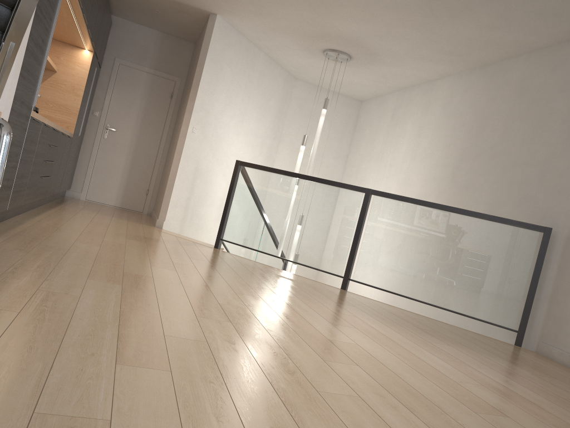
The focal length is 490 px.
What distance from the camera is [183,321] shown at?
2277 millimetres

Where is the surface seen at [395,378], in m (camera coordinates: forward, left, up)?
(2.23, -0.50, -0.74)

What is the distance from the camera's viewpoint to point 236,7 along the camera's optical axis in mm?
5639

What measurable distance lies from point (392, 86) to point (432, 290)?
3711 mm

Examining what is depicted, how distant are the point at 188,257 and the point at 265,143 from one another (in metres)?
3.72

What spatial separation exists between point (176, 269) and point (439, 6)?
3.23 m

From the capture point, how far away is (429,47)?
5357mm

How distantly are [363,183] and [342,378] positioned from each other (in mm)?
5751

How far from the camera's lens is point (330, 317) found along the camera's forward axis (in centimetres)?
325

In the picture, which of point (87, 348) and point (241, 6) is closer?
point (87, 348)

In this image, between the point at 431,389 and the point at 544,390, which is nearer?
the point at 431,389

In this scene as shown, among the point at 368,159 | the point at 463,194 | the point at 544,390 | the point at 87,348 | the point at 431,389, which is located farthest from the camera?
the point at 368,159

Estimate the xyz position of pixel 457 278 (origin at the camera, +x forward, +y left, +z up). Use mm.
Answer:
(4310, -1509, -566)

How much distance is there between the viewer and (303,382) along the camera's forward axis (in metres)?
1.87

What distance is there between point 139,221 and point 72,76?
6.26 ft

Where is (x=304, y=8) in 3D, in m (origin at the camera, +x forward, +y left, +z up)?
(5.17, -0.20, 2.16)

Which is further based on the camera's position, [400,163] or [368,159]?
[368,159]

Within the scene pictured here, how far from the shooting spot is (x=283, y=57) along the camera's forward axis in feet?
23.1

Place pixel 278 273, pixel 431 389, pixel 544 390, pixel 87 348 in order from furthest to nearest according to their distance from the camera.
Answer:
pixel 278 273 → pixel 544 390 → pixel 431 389 → pixel 87 348

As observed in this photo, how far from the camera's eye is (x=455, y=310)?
4291mm

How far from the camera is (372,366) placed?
232 centimetres

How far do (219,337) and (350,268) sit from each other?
2.73m

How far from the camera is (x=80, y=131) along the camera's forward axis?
658 cm
